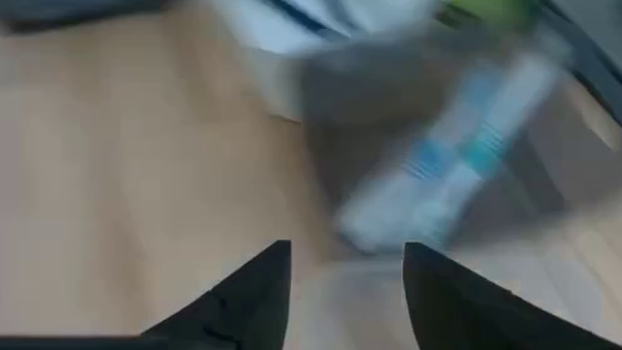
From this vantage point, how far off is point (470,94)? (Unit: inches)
About 10.8 inches from the camera.
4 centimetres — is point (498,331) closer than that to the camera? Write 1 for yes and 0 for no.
0
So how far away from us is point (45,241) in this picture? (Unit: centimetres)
It's about 27.3 centimetres away.
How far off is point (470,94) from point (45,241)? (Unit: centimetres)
30.3 centimetres or so.
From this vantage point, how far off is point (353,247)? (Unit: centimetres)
Looks like 27.0 centimetres.
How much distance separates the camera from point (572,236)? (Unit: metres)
Around 0.273 metres.
